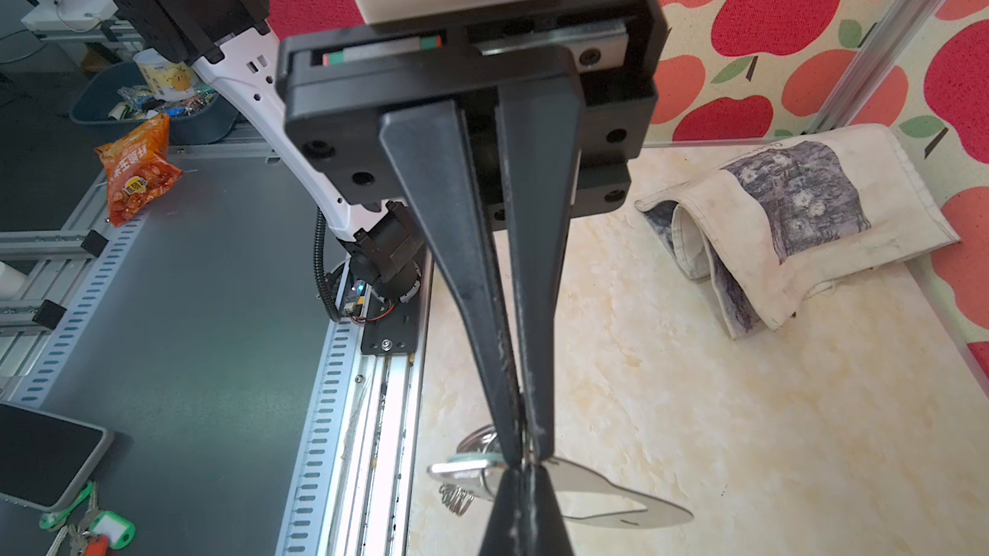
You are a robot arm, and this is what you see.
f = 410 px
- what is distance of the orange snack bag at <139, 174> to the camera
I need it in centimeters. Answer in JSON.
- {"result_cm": 63.2}
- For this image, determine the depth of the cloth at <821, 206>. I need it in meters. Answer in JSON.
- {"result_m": 0.565}
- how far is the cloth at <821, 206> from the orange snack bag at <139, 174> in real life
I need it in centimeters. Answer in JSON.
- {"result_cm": 101.7}
